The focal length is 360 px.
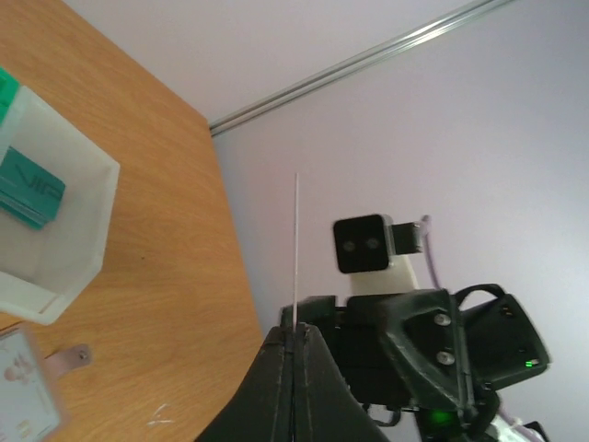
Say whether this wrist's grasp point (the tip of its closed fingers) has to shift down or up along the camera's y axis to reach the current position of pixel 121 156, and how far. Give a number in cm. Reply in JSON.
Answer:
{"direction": "up", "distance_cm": 13.0}

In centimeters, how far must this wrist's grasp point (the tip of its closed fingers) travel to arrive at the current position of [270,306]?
77.9

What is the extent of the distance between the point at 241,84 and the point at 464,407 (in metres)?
0.82

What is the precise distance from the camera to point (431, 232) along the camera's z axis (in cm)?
78.0

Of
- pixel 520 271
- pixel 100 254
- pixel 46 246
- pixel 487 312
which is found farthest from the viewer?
pixel 520 271

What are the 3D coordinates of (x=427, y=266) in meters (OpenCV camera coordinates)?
(0.286, 0.101, 0.755)

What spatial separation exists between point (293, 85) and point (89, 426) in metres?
0.81

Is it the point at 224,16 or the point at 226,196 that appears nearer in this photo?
the point at 224,16

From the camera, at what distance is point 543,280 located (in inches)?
27.71

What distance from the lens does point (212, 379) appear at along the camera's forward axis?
22.49 inches

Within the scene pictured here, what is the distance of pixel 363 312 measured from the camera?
240 mm

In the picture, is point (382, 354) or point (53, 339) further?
point (53, 339)

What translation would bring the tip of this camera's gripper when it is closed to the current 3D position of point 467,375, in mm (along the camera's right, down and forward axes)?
(102, 58, 113)

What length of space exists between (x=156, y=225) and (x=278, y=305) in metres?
0.38

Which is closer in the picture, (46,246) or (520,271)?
(46,246)

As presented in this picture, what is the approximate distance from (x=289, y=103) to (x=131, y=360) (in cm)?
71.7

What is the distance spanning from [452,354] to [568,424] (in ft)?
2.27

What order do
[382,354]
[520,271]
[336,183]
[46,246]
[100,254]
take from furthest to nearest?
1. [336,183]
2. [520,271]
3. [46,246]
4. [100,254]
5. [382,354]

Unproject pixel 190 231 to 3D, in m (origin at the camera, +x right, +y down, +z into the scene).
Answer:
(-0.188, 0.025, 0.673)

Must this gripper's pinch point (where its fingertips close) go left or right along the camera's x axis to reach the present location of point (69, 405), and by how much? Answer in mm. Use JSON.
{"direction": "left", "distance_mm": 214}

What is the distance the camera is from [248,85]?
34.30 inches

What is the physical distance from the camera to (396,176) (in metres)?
0.82

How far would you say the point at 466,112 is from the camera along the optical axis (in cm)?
80.4

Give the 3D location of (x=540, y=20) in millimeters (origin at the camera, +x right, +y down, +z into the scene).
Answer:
(550, -436, 789)

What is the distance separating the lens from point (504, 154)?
30.13 inches

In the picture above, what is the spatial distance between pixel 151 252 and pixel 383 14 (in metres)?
0.68

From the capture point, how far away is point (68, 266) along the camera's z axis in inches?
13.43
